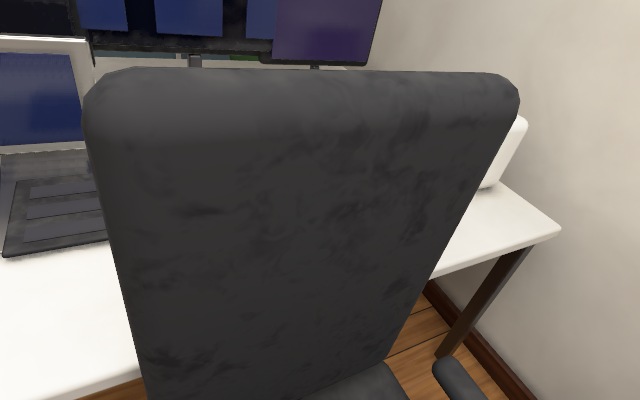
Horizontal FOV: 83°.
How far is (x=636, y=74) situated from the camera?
3.094 feet

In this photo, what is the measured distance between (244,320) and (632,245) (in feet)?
3.693

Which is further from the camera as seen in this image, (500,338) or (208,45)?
(500,338)

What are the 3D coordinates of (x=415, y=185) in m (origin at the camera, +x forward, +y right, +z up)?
(0.412, 0.109, 0.017)

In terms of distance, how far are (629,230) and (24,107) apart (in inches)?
61.38

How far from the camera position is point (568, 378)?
1.223m

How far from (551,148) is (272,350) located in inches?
43.71

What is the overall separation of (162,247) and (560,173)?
1.238m

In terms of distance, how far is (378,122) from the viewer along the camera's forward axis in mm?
328

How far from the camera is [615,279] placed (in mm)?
1056

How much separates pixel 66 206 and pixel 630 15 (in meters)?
1.423

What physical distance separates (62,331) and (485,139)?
659mm

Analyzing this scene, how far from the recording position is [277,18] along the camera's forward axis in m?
1.109

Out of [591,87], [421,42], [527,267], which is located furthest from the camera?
[421,42]

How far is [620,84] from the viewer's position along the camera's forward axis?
0.976 meters

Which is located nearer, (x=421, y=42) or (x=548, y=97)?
(x=548, y=97)

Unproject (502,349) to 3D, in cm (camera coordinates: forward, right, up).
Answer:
(144.0, 72.9, -59.7)

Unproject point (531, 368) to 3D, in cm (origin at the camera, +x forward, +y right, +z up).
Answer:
(133.9, 78.6, -62.6)

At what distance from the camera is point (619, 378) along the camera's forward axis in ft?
3.562

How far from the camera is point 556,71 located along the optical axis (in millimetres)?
1112

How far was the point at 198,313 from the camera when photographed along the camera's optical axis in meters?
0.376

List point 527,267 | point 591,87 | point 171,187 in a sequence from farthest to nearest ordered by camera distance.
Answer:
point 527,267 > point 591,87 > point 171,187
